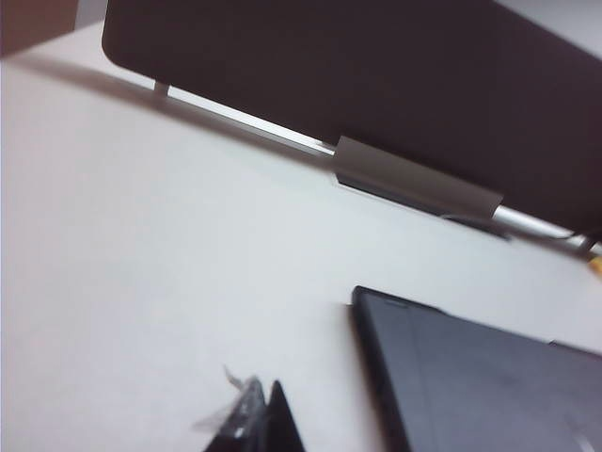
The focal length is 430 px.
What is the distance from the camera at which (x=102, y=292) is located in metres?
0.312

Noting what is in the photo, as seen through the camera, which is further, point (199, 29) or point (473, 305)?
point (199, 29)

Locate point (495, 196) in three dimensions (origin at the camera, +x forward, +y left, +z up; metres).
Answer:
(0.867, -0.376, 0.062)

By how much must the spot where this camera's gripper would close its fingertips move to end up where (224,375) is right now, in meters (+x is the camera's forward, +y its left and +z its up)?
(0.199, 0.049, -0.064)

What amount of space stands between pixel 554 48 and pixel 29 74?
826mm

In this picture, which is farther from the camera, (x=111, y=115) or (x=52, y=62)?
(x=52, y=62)

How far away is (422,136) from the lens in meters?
0.806

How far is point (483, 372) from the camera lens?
38.4cm

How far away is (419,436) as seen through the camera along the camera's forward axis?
28.8 cm

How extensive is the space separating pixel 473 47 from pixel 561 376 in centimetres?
54.1

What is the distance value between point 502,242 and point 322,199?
0.384 meters

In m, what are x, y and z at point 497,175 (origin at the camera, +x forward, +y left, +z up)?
(0.872, -0.383, 0.105)

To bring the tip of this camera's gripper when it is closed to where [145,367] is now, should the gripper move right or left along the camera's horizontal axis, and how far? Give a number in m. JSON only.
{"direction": "left", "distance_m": 0.095}

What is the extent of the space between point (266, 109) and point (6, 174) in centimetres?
44.6

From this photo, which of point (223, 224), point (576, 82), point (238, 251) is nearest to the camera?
point (238, 251)

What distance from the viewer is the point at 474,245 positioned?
71.6 centimetres

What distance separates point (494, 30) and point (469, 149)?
211 mm

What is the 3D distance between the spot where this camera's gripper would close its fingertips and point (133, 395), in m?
0.197

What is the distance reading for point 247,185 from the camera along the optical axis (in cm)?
56.3

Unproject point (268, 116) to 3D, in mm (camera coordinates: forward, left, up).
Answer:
(755, 72, 196)

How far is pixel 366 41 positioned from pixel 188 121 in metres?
0.316

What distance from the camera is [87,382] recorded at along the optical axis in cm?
25.1

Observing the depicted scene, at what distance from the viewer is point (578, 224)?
0.964 m

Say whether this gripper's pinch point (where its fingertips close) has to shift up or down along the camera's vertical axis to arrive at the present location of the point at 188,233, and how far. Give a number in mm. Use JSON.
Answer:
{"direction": "up", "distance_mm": 32}

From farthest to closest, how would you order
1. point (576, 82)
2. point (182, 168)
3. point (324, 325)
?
1. point (576, 82)
2. point (182, 168)
3. point (324, 325)

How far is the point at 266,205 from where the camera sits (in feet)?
1.751

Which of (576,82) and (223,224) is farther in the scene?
(576,82)
